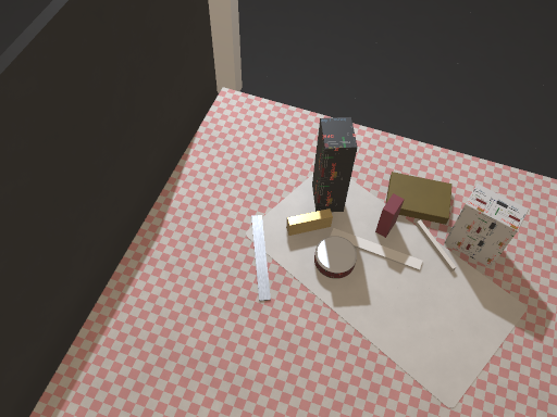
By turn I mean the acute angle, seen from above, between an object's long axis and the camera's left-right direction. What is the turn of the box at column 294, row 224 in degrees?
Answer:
15
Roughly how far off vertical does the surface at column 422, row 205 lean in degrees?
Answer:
90
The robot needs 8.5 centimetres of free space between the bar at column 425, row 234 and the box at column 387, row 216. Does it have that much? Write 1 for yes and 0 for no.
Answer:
0
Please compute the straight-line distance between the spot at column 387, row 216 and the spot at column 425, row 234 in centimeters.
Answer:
11.2
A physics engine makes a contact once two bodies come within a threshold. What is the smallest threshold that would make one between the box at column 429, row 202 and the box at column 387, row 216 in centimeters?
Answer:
1.3
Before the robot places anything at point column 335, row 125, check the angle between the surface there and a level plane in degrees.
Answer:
0
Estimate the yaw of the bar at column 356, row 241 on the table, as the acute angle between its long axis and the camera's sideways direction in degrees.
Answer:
23
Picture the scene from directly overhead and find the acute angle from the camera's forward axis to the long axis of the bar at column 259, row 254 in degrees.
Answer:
8
